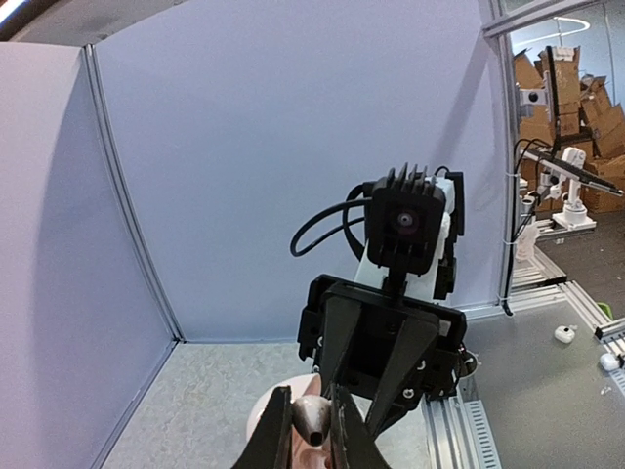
Judging by eye, the point at (50, 244) is 59cm from the camera.
Depth comparison of the point at (285, 306) and the point at (101, 23): the farther is the point at (101, 23).
Of the pair the point at (345, 21) and the point at (172, 81), the one farther out is the point at (172, 81).
The point at (268, 39) appears at a camera distance of 67cm.
The distance between the camera and the point at (489, 402) comes out to 56cm.
The point at (489, 402) lies at a distance from the point at (172, 81) of about 104cm.
Going straight from the point at (285, 306) to the point at (50, 244) covers 64cm.
